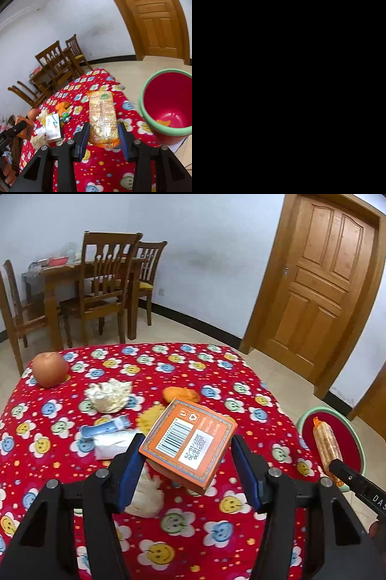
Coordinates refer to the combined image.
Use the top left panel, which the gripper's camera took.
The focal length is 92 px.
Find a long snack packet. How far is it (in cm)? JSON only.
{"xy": [103, 117], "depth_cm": 12.6}
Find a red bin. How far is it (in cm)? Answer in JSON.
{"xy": [174, 103], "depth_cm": 34.8}
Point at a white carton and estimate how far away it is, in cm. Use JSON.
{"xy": [53, 127], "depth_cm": 23.5}
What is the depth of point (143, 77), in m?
1.143
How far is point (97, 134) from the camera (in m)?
0.113
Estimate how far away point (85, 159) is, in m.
0.164
